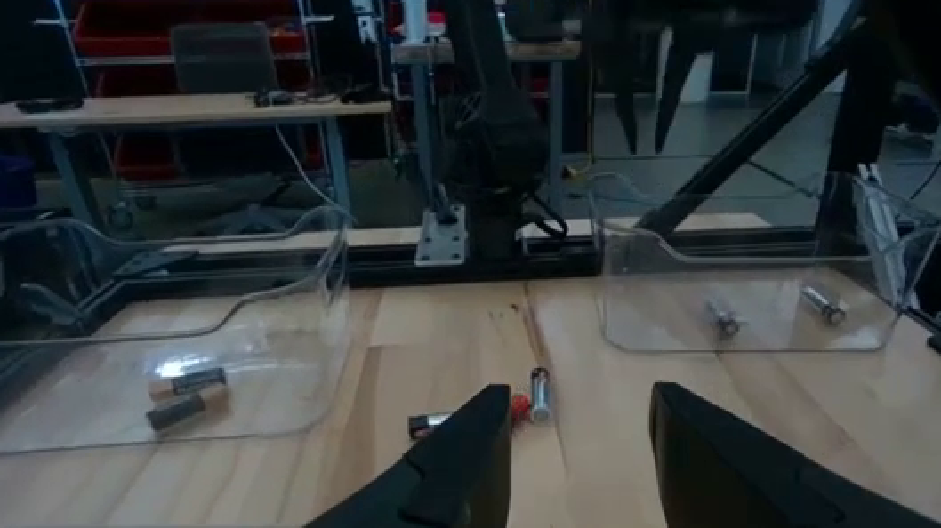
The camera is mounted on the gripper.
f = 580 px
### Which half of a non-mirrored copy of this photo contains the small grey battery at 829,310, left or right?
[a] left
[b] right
b

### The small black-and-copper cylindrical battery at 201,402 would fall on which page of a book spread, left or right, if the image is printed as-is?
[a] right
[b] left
b

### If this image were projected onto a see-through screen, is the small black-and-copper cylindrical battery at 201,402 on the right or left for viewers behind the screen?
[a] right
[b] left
a

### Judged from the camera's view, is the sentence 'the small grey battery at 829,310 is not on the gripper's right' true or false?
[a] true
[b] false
b

